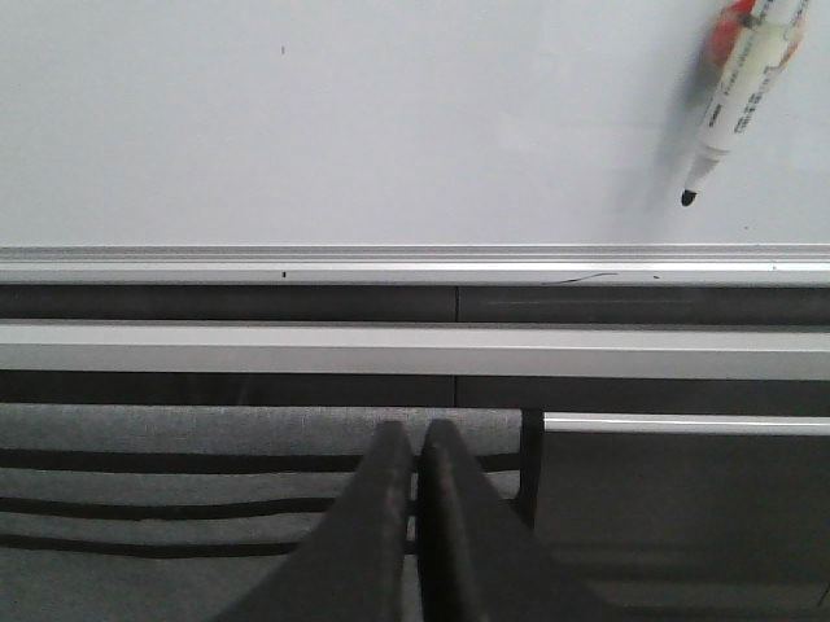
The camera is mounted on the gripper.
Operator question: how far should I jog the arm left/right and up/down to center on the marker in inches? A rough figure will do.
It needs 5 in right and 3 in up.
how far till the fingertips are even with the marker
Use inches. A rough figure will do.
Close to 5 in.
